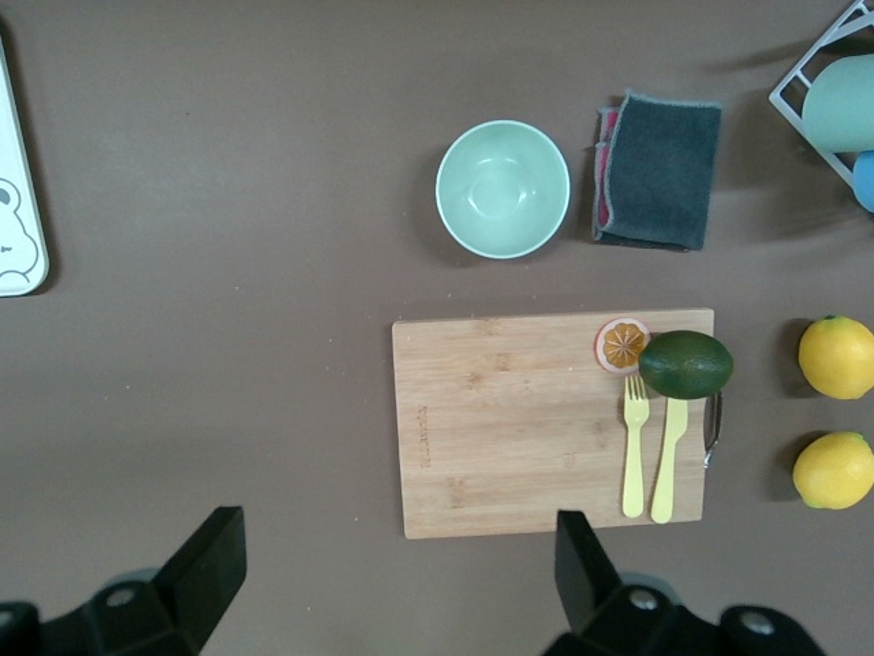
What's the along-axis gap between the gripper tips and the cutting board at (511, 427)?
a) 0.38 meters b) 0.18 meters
a) 0.38 meters
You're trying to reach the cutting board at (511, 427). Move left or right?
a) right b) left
a) right
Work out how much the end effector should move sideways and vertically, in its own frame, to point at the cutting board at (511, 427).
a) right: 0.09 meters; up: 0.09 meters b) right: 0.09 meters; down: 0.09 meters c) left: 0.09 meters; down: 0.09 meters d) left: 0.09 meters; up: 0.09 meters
b) right: 0.09 meters; down: 0.09 meters
